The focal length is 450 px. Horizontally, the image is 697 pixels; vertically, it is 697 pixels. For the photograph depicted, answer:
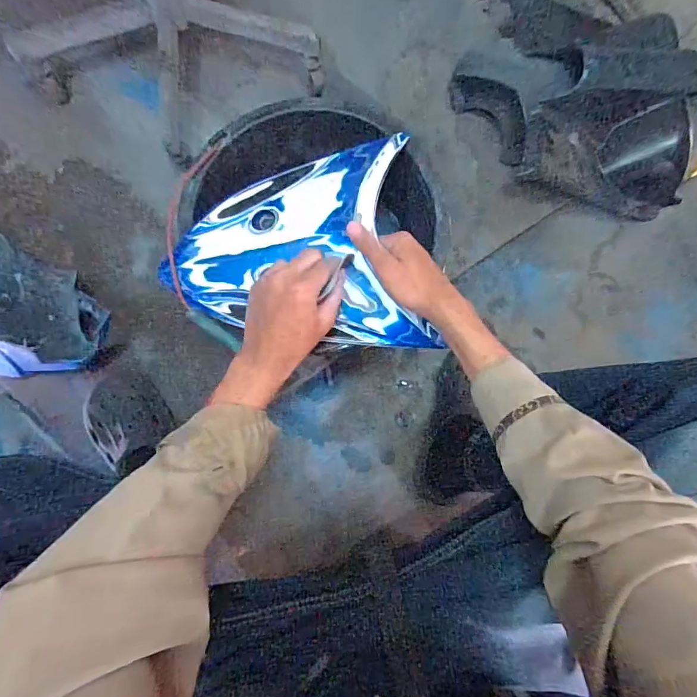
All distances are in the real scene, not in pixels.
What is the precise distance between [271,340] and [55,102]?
2.564 ft

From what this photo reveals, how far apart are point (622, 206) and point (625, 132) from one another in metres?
0.124

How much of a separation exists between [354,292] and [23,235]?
2.279ft

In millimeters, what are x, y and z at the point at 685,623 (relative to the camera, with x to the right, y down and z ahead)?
(207, 168, 258)

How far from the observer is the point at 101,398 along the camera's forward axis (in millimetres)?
731

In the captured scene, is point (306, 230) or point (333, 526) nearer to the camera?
point (306, 230)

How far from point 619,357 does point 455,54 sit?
66.4 centimetres

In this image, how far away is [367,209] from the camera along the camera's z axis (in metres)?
0.508

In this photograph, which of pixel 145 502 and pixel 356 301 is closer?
pixel 145 502

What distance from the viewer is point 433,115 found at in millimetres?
879

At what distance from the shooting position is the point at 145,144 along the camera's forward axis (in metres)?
0.859

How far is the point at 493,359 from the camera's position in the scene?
1.349 ft

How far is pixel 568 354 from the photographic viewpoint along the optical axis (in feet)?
2.713

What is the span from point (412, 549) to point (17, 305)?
789mm

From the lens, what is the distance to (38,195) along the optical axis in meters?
0.878

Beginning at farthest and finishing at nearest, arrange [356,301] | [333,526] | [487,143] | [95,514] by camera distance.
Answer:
[487,143]
[333,526]
[356,301]
[95,514]

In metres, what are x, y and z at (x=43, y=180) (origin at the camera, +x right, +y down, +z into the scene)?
(-0.561, -0.309, 0.883)

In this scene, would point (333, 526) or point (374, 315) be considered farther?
point (333, 526)

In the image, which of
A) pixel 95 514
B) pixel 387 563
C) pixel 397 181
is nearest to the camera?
pixel 95 514

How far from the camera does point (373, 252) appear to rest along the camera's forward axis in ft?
1.570

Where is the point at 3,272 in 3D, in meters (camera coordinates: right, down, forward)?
(-0.598, -0.131, 0.831)

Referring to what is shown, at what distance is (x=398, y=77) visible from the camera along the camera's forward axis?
0.896 m

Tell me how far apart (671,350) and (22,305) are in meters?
1.169
